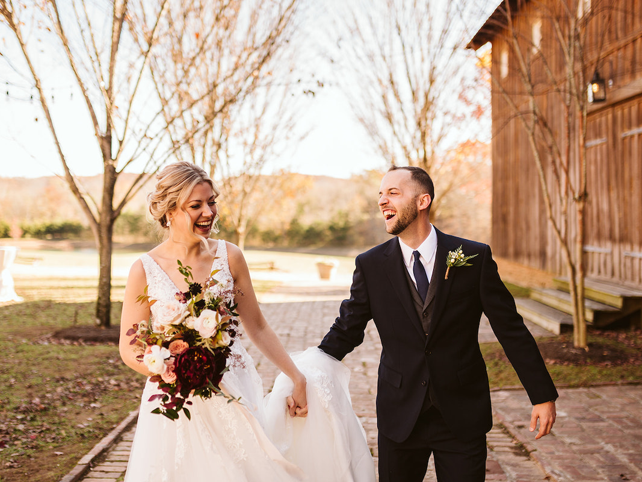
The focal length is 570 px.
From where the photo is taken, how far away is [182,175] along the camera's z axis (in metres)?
2.80

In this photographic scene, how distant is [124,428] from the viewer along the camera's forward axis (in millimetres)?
4980

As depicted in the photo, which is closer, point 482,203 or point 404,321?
point 404,321

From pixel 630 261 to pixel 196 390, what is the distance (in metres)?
9.15

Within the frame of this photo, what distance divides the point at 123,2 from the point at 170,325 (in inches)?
291

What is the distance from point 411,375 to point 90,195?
283 inches

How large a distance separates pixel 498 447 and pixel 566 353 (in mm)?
3018

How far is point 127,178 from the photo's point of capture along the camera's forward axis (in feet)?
143

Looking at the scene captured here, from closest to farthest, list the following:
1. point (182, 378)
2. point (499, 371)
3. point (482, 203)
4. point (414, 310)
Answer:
point (182, 378)
point (414, 310)
point (499, 371)
point (482, 203)

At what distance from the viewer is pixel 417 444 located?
269 centimetres

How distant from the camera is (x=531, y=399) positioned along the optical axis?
2643mm

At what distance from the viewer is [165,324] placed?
234 centimetres

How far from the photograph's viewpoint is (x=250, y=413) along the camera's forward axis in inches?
107

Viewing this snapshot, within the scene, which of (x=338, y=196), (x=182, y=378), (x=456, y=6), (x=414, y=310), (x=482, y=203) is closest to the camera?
(x=182, y=378)

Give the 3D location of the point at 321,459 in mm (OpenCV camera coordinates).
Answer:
(0, 1094, 2857)

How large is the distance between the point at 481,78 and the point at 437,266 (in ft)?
41.1

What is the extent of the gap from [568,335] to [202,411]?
23.2 ft

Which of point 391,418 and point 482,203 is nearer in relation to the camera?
point 391,418

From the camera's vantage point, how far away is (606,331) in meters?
8.58

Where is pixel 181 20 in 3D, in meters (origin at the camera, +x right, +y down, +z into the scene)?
(-2.74, -4.32, 11.15)

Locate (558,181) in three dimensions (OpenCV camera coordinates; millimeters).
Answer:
(3067, -772, 7366)

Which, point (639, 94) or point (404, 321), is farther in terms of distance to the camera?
point (639, 94)

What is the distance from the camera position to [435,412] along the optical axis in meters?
2.67
